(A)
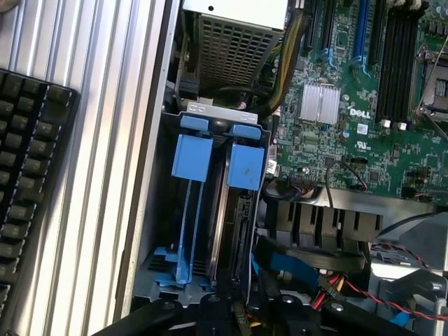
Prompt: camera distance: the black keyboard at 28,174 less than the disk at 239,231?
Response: No

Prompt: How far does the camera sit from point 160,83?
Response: 0.153 metres

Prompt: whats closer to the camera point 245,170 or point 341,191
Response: Point 245,170

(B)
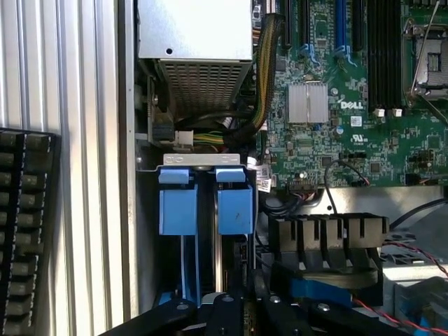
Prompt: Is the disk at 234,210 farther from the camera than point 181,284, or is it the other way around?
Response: Point 181,284

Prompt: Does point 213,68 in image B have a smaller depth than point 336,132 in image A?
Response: Yes

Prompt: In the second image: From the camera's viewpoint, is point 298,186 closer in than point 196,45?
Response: No

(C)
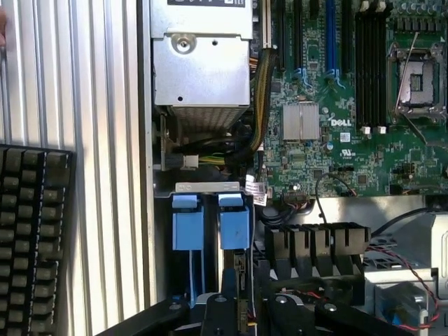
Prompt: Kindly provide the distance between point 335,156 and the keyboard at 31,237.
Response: 0.360 metres

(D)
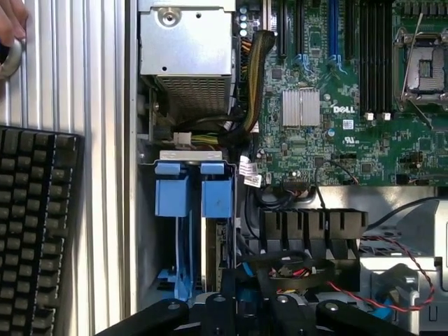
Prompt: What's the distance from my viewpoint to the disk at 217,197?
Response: 0.193 metres

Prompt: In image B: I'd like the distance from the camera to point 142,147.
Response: 0.163 metres

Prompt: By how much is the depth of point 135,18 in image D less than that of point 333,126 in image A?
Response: 0.137 metres

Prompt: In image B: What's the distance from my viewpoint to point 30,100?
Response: 0.297 metres

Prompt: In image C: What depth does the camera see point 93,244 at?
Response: 0.337 metres

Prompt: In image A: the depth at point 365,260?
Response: 0.234 metres

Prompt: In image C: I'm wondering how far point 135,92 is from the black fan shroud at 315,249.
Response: 0.270 metres

